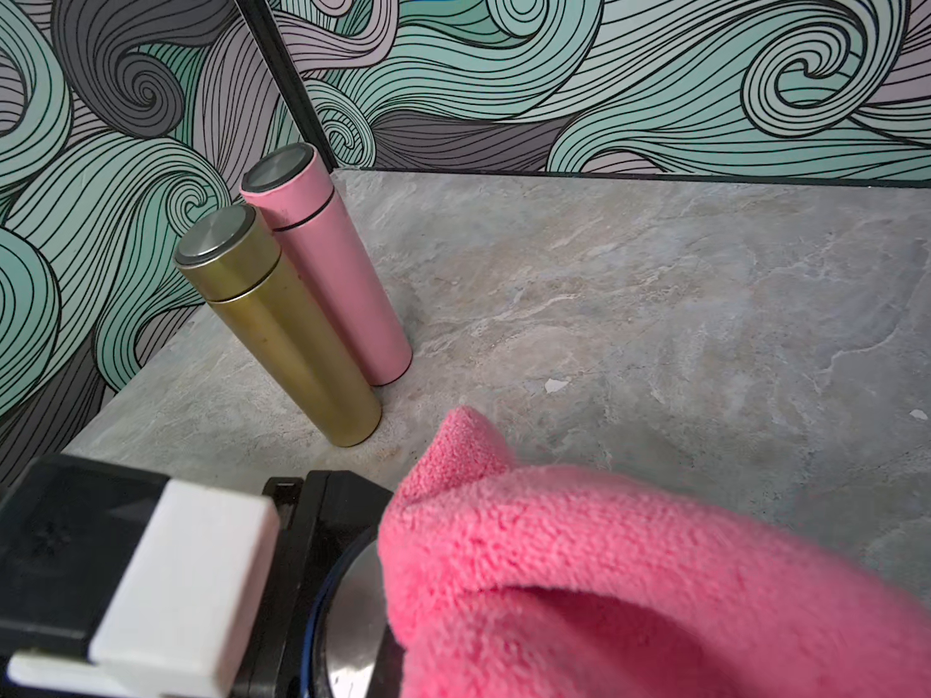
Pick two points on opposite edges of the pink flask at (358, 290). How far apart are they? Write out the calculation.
Actual span ~ 22.4 cm
Endpoints: (267, 155), (408, 365)
Apparent span = sqrt((408 - 267)**2 + (365 - 155)**2) = 253 px
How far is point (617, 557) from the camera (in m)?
0.060
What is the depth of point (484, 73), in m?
0.593
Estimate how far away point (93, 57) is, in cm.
54.3
